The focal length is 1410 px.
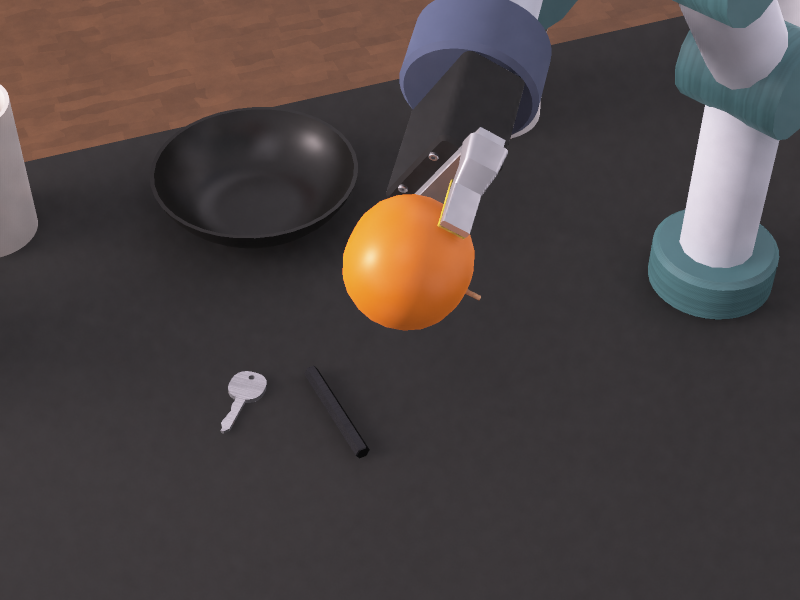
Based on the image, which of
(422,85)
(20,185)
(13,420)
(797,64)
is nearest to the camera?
(422,85)

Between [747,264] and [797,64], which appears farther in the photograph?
[747,264]

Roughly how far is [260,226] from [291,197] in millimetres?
39

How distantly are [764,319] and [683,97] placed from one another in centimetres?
25.6

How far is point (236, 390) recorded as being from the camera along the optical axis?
0.914m

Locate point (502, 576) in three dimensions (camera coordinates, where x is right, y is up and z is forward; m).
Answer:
(0.059, -0.160, 0.816)

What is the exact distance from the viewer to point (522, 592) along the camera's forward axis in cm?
80.8

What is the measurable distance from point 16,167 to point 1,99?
4.8 cm

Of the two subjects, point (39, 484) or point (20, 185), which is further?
point (20, 185)

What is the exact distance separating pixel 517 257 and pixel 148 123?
169.0 cm

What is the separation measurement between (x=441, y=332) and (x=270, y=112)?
0.783 feet

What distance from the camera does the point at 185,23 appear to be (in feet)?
9.250

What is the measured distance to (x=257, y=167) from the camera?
1.076 metres

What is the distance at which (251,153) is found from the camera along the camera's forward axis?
1.078m

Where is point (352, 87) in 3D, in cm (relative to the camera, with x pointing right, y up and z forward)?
(-9.0, 40.1, 266.5)

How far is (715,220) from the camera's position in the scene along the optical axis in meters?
0.926

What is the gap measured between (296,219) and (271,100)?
5.380 ft

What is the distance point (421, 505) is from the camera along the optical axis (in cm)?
85.3

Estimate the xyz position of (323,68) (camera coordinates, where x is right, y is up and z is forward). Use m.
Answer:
(-0.147, 0.444, 2.710)

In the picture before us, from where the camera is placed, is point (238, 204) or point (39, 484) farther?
point (238, 204)

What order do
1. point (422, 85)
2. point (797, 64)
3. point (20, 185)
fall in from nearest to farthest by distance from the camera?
1. point (422, 85)
2. point (797, 64)
3. point (20, 185)

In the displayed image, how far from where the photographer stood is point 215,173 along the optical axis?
1067 millimetres

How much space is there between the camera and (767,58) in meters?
0.816
